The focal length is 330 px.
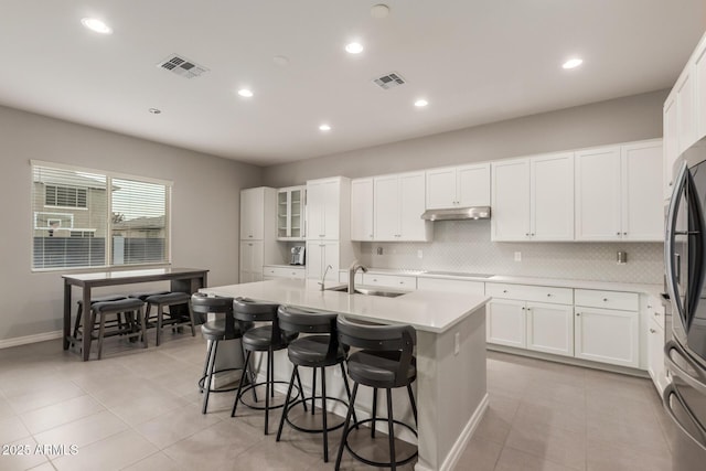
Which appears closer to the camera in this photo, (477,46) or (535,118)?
(477,46)

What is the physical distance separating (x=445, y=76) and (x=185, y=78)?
261 centimetres

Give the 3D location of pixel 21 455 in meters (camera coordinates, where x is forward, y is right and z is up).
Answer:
(2.11, -2.11, -1.40)

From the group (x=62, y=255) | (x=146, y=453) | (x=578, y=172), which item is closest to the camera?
(x=146, y=453)

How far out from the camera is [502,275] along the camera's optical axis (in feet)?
14.7

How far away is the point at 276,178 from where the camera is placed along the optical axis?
7199mm

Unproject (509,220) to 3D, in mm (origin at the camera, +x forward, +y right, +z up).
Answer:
(4195, 1976, 196)

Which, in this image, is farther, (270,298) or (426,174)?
(426,174)

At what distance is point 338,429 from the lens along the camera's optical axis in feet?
7.87

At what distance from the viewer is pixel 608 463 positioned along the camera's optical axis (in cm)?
206

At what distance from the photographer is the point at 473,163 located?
4445 mm

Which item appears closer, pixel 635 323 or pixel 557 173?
pixel 635 323

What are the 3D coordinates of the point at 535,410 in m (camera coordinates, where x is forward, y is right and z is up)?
(2.69, 1.48, -1.42)

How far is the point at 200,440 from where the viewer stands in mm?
2266

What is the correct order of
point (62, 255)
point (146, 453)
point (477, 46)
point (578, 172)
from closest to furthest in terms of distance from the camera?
point (146, 453)
point (477, 46)
point (578, 172)
point (62, 255)

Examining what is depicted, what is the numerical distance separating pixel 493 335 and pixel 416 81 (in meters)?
3.09

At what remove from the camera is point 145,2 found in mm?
2299

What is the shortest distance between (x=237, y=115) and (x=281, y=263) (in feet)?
11.0

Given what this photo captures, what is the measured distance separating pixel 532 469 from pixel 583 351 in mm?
2044

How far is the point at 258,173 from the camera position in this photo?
24.2ft

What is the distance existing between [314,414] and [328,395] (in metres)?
0.17

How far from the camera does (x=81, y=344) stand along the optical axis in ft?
13.6

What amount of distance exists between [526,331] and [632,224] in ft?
5.18
